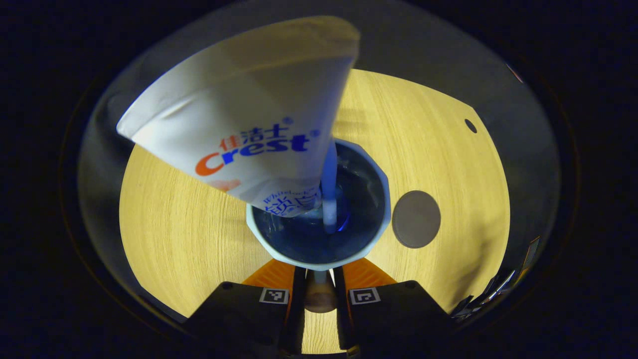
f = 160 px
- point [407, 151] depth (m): 0.272
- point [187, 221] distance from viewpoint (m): 0.222
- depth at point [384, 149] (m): 0.274
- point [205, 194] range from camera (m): 0.237
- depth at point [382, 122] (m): 0.288
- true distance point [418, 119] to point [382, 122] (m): 0.104
